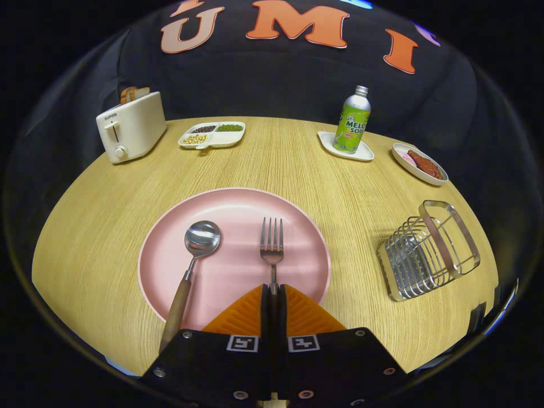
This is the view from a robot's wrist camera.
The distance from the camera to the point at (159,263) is 169 mm.
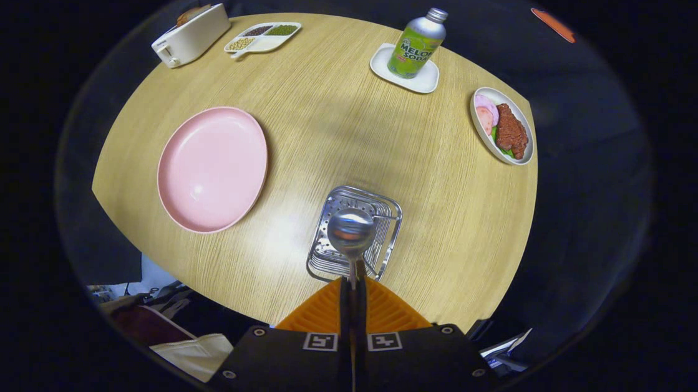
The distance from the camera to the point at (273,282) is 252 mm.
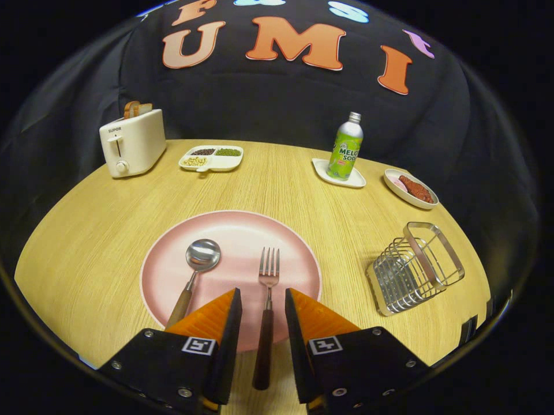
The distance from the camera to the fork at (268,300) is 172 mm.
